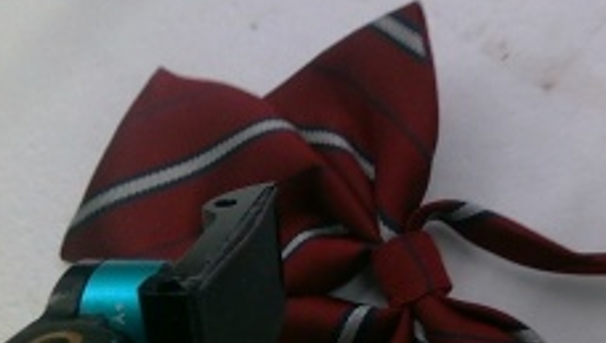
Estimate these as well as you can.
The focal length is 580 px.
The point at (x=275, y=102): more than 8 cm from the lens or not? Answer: yep
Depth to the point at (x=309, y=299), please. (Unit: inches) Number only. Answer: 5.7
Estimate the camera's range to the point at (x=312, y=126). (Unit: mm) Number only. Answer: 163
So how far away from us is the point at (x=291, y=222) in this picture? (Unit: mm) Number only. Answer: 155
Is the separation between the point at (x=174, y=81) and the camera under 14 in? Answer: yep
